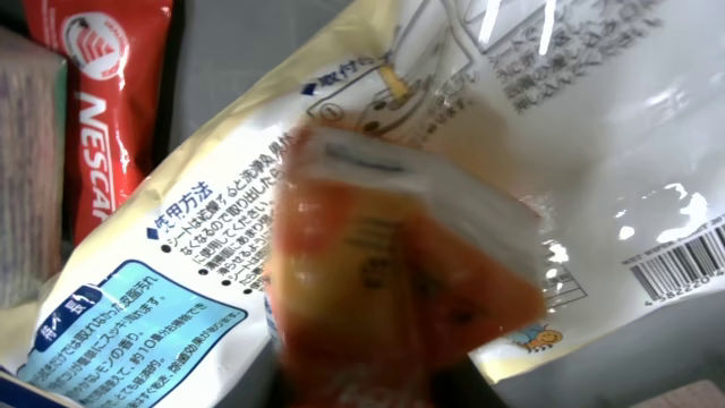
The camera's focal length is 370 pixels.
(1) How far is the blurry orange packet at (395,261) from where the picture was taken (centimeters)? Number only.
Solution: 6.6
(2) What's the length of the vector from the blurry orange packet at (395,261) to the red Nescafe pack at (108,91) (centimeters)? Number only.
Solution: 8.2
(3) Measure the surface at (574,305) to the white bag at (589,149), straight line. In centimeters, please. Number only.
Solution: 4.2
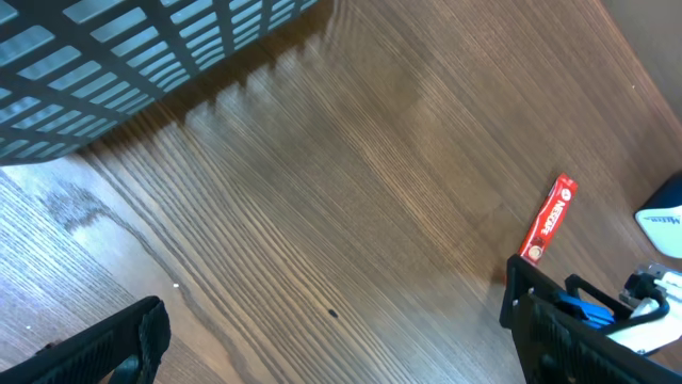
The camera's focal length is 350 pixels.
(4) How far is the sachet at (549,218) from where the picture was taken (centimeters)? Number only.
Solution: 43.1
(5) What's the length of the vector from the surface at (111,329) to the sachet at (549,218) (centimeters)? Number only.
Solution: 47.4
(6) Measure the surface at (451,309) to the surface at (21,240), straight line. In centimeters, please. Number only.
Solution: 45.5
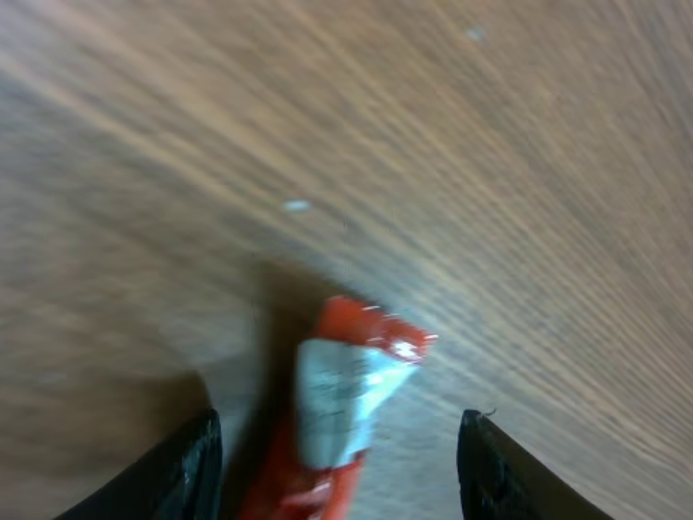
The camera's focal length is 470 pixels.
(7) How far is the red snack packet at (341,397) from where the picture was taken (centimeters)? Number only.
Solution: 9.3
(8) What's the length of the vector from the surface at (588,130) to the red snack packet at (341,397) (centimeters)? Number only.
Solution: 11.2
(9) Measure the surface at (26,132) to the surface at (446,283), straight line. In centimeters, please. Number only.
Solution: 9.6
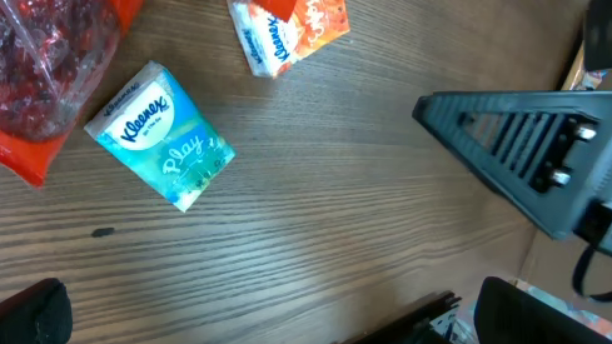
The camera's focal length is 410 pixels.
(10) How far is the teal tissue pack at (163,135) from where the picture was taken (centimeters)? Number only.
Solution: 21.0
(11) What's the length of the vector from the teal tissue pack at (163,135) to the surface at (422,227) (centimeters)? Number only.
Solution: 41.4
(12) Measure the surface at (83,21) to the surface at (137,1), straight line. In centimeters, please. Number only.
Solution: 3.1
